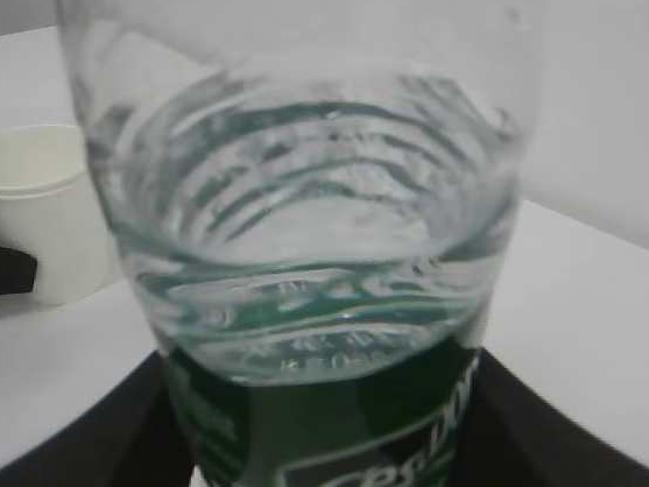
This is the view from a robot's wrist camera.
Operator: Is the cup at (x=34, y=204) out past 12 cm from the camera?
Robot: Yes
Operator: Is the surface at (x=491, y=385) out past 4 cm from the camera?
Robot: Yes
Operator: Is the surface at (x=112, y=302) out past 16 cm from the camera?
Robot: Yes
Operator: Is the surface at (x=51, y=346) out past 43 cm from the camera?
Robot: No
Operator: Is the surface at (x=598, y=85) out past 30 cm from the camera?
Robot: Yes
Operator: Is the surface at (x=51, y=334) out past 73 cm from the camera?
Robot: No
